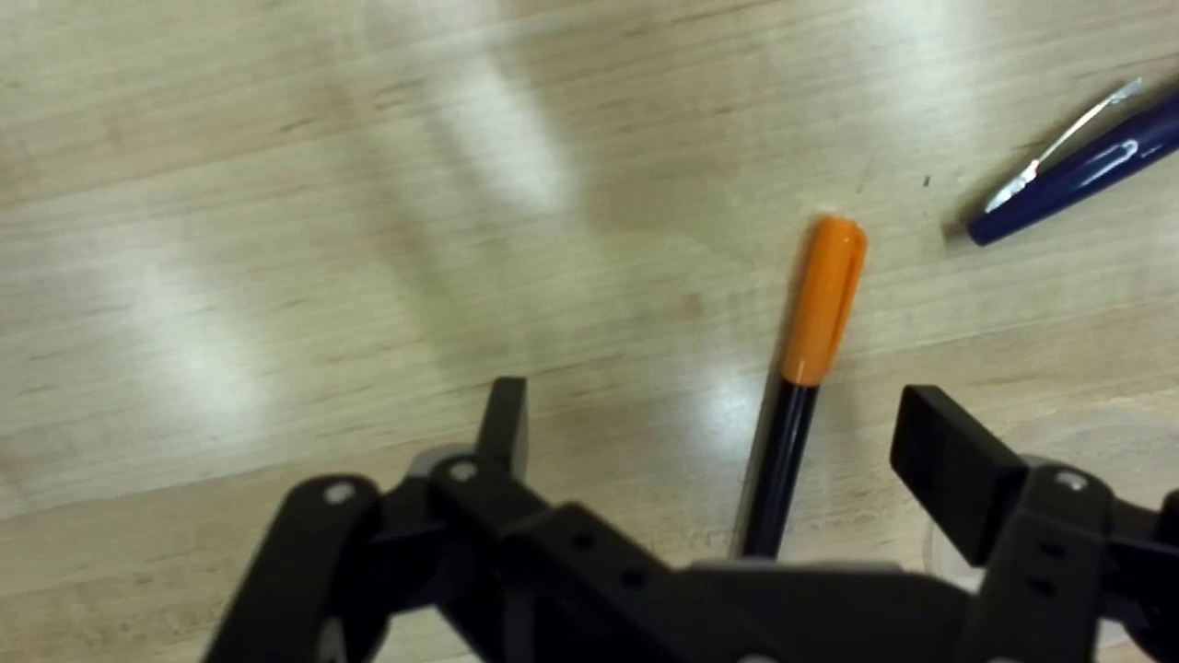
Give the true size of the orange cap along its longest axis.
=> Best guess, 4 cm.
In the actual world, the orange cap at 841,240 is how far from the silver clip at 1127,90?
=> The distance is about 7 cm.
